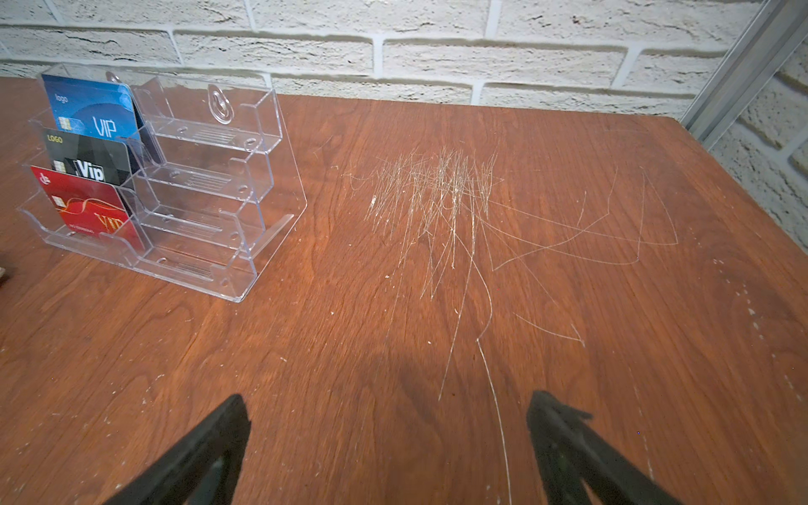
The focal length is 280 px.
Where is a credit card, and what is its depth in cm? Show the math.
Location: (94, 158)
Edges: (82, 177), (90, 136)
Size in the image = sqrt((90 - 82)**2 + (177 - 136)**2) = 42 px
True size ~ 3.2 cm
Depth = focal length * true size / size in the image = 280 * 3.2 / 42 = 21.3 cm
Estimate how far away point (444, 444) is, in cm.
14.5
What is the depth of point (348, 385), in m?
0.164
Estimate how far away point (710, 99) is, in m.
0.325
